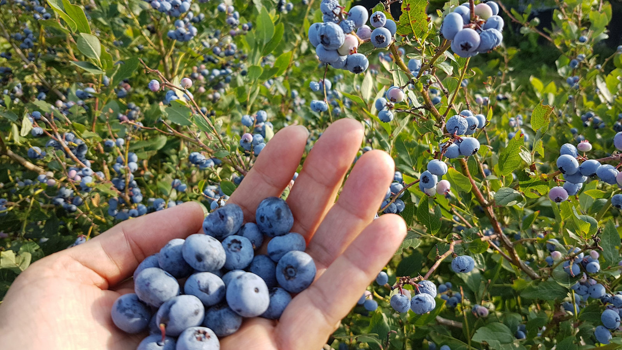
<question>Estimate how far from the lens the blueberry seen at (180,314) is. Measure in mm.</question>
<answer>It's 152 millimeters away.</answer>
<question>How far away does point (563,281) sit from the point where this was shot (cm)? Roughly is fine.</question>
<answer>About 18 centimeters from the camera.</answer>
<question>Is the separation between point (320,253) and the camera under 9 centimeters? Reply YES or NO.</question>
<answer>NO</answer>
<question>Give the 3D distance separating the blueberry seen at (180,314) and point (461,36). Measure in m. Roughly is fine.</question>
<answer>Roughly 0.12 meters in a straight line.</answer>
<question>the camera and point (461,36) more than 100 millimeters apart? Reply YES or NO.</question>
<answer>YES</answer>
